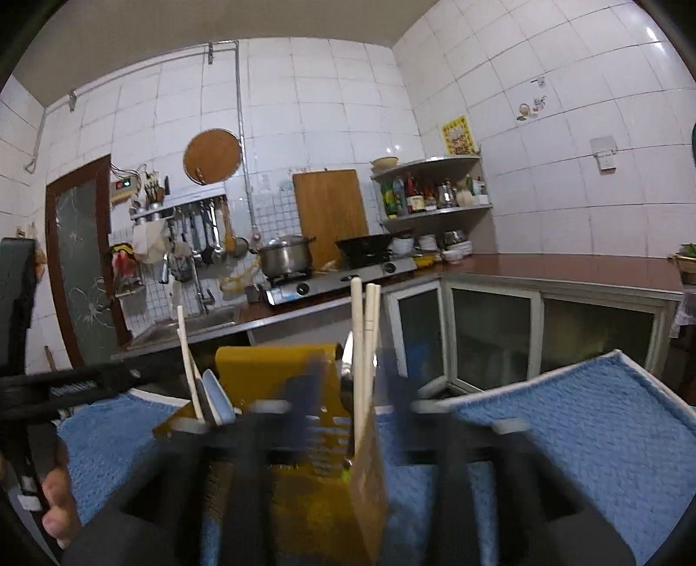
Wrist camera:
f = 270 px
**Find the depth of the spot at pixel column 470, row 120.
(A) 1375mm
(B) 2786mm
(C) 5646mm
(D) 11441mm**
A

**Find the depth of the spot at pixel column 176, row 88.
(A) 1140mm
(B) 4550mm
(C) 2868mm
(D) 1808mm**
A

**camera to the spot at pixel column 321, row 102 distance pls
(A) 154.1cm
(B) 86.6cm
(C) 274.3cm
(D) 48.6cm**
A

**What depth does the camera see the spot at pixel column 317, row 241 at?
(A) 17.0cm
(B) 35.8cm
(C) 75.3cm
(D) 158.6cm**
D

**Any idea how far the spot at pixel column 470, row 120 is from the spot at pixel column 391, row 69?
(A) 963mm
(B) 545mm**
A

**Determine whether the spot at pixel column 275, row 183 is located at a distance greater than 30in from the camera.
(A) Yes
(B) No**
A

